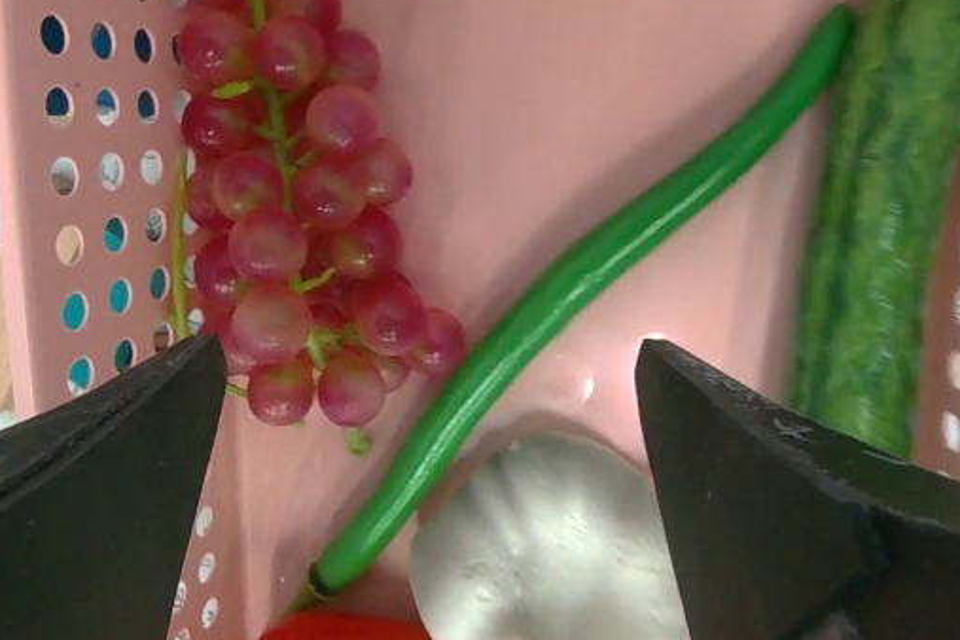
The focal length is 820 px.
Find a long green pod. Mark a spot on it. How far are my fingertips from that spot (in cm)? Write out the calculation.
Where the fingertips would meet: pixel (427, 357), depth ≈ 14.9 cm
Long green pod: pixel (678, 197), depth ≈ 20.1 cm
Forward = object depth - fingertip depth = 20.1 - 14.9 = 5.2 cm
Right of the fingertips ≈ 6.1 cm
Down from the fingertips ≈ -3.3 cm
Distance = √(forward² + right² + down²) = √(5.2² + 6.1² + (-3.3)²) = 8.7 cm
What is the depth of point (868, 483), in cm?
8.1
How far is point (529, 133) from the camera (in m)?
0.22
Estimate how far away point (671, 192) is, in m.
0.20
